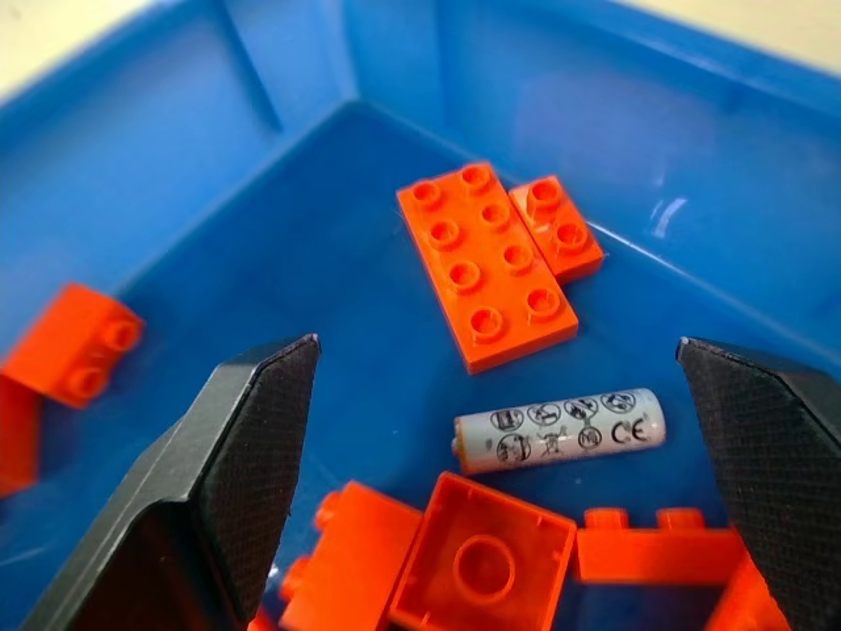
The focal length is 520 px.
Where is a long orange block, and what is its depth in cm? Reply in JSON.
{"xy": [503, 303], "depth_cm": 14.5}
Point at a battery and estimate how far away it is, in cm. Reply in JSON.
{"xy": [611, 421], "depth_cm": 12.7}
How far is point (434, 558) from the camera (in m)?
0.112
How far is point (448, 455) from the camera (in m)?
0.136
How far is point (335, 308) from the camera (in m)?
0.164
